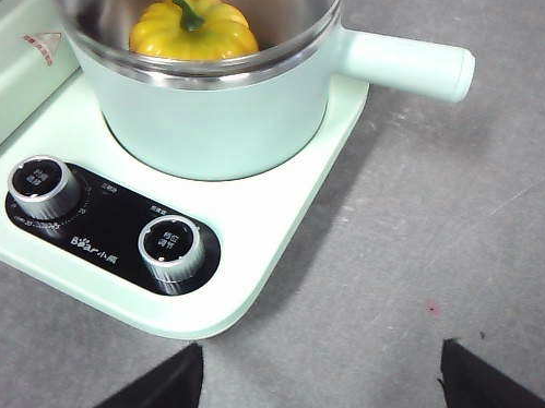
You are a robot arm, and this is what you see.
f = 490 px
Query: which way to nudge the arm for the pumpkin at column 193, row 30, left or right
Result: Left.
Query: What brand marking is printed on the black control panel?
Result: "Bear" with Chinese characters
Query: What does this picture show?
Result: A pale green countertop cooking appliance with a handled pot holding a yellow vegetable sits on a grey surface, with dark gripper tips at the bottom edge.
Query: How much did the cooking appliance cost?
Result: The photo can't tell us its price.
